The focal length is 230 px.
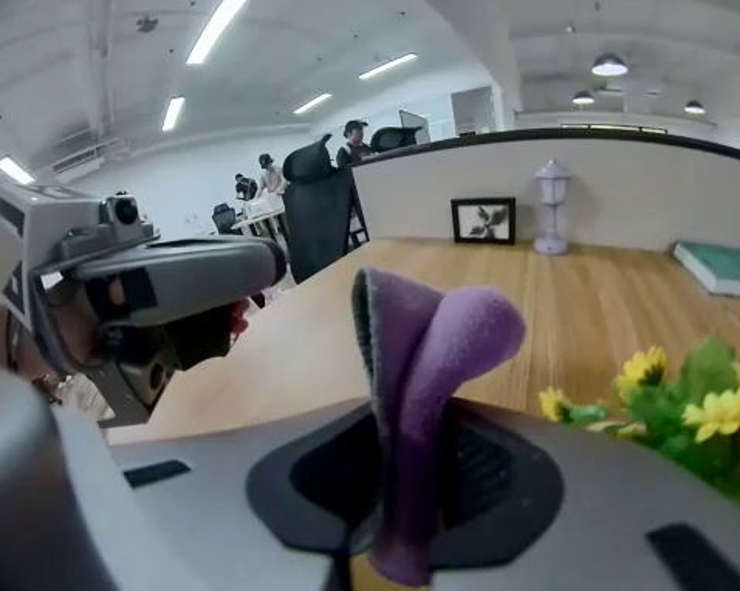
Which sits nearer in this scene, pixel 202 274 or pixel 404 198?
pixel 202 274

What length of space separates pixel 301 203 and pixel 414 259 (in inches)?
28.62

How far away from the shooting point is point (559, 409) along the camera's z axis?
158mm

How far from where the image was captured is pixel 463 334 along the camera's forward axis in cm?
7.7

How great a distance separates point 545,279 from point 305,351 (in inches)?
15.91

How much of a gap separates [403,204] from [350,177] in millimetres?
206

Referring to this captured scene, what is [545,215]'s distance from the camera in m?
0.39

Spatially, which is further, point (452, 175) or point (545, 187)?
point (452, 175)

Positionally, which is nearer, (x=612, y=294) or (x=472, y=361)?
(x=472, y=361)

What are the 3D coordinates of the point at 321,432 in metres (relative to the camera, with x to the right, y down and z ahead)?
(-0.018, 0.047, 0.075)

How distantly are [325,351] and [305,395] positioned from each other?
0.239ft

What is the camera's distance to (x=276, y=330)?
40.8 centimetres

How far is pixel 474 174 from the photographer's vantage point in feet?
1.51

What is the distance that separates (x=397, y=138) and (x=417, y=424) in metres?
1.34

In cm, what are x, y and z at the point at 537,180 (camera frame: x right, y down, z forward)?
(35.1, -24.6, 38.1)

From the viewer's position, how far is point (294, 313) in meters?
0.45

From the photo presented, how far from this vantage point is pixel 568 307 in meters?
0.26

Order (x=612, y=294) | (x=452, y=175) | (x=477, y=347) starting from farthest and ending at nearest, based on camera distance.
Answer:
(x=452, y=175)
(x=612, y=294)
(x=477, y=347)

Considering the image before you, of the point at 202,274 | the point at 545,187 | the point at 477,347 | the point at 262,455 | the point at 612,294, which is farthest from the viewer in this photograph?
the point at 545,187

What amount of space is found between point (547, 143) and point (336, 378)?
57.0cm

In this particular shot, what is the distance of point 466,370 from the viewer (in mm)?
78

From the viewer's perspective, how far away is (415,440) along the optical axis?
7.9 centimetres

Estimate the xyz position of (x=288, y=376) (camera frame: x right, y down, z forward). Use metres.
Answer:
(-0.108, 0.107, 0.301)
